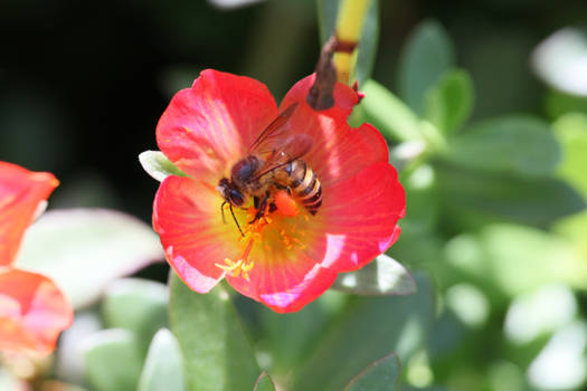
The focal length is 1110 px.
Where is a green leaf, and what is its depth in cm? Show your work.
Position in the image: (503, 198)
Endpoints: (438, 192), (584, 204)
Apparent size = √((584 - 438)² + (204 - 192)²) = 146 px
Real size ≈ 1.7 cm
Distance = focal length · real size / apparent size = 1110 · 1.7 / 146 = 12.9 cm
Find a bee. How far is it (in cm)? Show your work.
Position in the image: (273, 171)
Endpoints: (223, 219), (308, 135)
Apparent size = √((308 - 223)² + (219 - 135)²) = 120 px
Real size ≈ 1.1 cm
Distance = focal length · real size / apparent size = 1110 · 1.1 / 120 = 10.2 cm
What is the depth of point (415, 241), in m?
0.121
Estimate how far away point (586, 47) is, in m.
0.145
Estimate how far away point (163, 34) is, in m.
0.162
